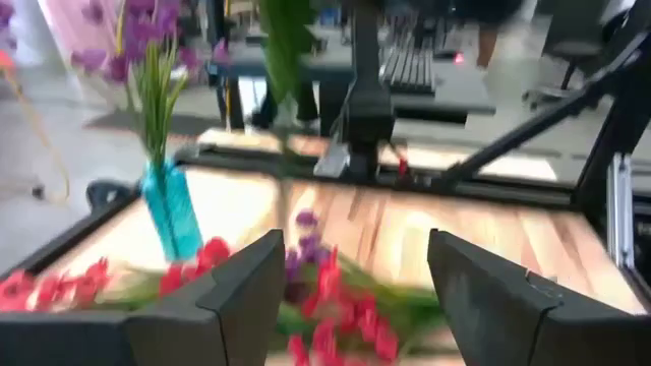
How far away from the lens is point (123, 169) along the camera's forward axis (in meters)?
2.434

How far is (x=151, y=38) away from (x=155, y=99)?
6.1cm

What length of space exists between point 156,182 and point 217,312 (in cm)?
38.3

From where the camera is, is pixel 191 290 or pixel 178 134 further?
pixel 178 134

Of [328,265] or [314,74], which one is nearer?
[328,265]

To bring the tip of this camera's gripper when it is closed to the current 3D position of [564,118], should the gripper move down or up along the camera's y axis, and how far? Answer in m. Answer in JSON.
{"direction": "up", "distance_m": 0.116}

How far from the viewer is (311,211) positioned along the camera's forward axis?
533mm

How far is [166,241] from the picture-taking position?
42.8 centimetres

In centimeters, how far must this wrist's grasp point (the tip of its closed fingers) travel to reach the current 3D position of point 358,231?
38.7

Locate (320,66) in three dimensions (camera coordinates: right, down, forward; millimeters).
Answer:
(-18, -296, 816)

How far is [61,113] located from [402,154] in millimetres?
4112

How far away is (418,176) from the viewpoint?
1.946ft

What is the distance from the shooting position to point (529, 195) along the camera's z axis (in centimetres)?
54.5

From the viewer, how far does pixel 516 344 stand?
65mm

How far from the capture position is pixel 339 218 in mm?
521

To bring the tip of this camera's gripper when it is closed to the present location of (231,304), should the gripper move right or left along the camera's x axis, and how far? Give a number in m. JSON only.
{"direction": "left", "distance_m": 0.028}

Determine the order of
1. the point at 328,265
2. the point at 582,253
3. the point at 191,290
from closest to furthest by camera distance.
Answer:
the point at 191,290 → the point at 328,265 → the point at 582,253

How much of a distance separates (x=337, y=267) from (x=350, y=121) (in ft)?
0.883

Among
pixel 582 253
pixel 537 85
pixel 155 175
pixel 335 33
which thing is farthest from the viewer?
pixel 537 85

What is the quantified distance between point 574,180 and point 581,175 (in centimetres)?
6.2

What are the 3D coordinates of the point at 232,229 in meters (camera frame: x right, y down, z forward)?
(-0.145, 0.065, 0.498)

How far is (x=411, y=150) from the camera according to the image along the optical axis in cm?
69.4

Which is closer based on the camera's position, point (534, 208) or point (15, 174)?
point (534, 208)

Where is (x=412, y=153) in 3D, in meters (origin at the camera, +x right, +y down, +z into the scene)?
(0.175, -0.069, 0.687)

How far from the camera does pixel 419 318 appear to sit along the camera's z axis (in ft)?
1.130

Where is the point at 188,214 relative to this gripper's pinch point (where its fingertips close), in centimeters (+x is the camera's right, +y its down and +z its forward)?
(-19.0, 1.7, 31.3)
